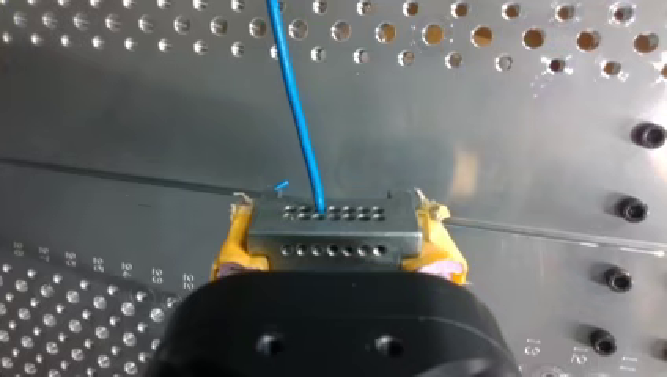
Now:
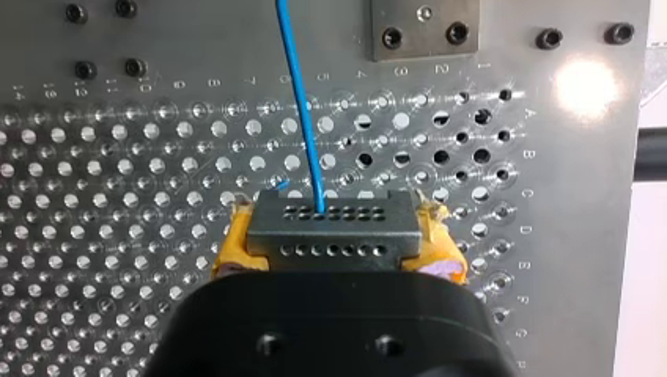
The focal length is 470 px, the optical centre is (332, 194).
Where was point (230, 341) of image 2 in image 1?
on the gripper
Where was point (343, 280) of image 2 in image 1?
on the gripper
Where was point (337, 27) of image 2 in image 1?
out of view
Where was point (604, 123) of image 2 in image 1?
out of view
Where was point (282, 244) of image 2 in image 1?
moved
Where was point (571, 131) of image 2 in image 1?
out of view
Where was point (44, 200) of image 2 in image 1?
out of view
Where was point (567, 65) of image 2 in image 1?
out of view
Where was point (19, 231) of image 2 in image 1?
out of view
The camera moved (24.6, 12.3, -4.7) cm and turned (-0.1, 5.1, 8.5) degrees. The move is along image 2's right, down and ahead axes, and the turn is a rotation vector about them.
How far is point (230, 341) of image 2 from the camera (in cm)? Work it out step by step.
Same point in image 1: it moves with the camera, so can't triangulate
Estimated depth ≈ 7.4 cm
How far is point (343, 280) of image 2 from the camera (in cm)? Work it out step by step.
Same point in image 1: it moves with the camera, so can't triangulate
Estimated depth ≈ 8.7 cm
